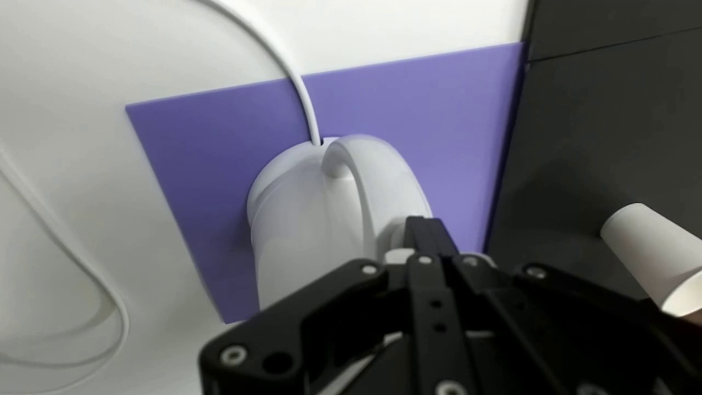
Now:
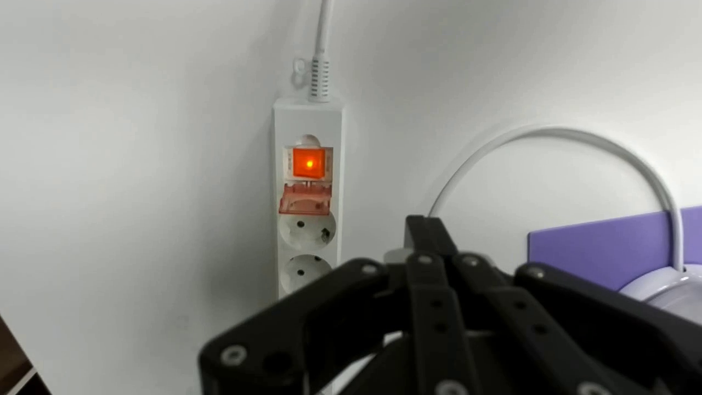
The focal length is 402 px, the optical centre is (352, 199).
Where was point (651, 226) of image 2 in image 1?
[277, 97]
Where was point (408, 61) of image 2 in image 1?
out of view
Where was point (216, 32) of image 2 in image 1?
out of view
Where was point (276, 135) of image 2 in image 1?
out of view
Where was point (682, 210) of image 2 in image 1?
[303, 78]
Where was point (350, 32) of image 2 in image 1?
out of view
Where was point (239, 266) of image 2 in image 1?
out of view
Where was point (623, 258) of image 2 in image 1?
[257, 133]
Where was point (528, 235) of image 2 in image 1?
[126, 108]
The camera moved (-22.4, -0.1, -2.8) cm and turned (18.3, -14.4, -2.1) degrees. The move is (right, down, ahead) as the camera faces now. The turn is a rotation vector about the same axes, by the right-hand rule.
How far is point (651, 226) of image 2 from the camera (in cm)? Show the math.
Same point in image 1: (277, 97)
Lens distortion: small
Without the rotation = (277, 97) rotated by (-18.3, 14.4, 2.1) degrees = (382, 228)
Disparity in x = 382 − 651 = -269 px
Pixels from centre = 382 − 352 = 30 px
Depth = (focal length × move right − pixels from centre × move ahead) / disparity = (402 × (-22.4) − 30 × (-2.8)) / (-269) = (-9004.8 − (-84)) / (-269) = -8920.8 / (-269) = 33.2 cm
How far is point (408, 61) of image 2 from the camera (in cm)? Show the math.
Same point in image 1: out of view, so can't triangulate
Depth ≈ 29.0 cm
